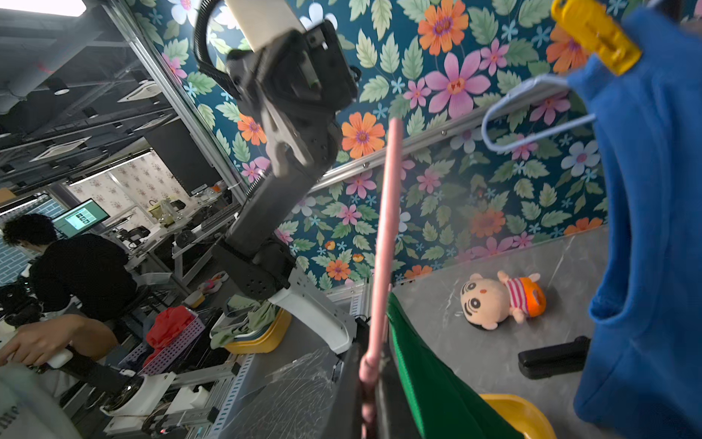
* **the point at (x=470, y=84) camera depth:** 56.0 centimeters.
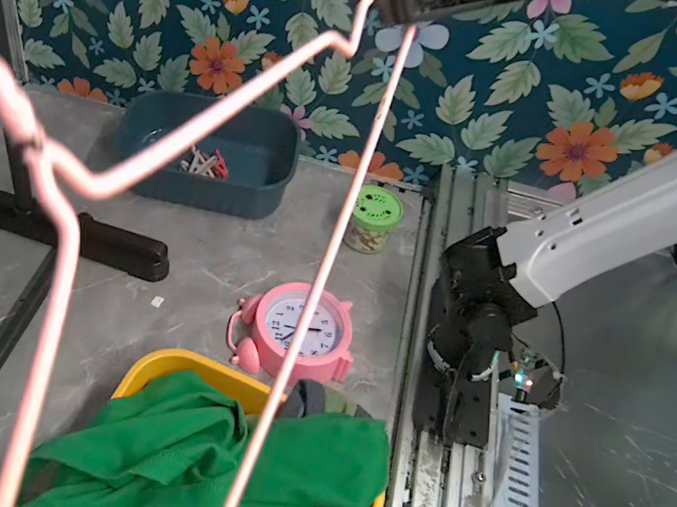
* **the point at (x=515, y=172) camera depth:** 98.0 centimeters.
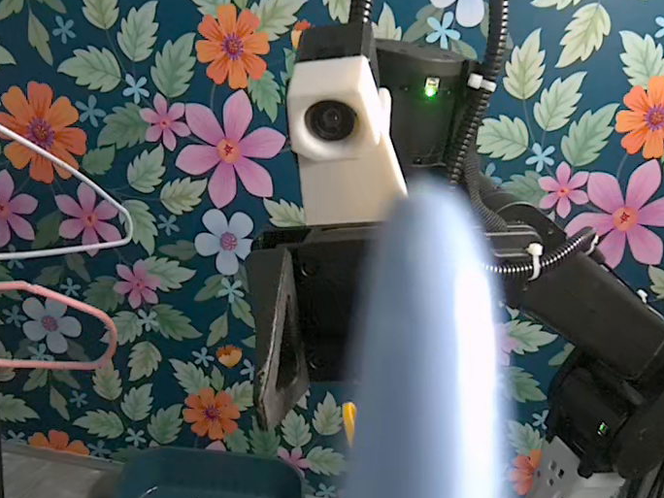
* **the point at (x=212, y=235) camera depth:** 91.8 centimeters.
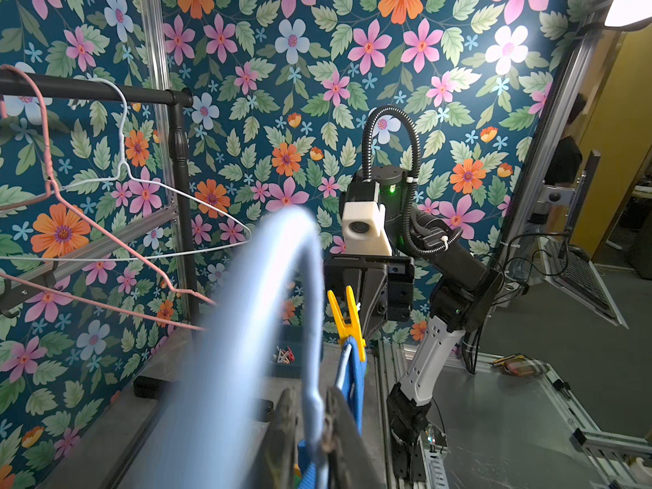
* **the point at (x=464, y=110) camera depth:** 73.2 centimeters.
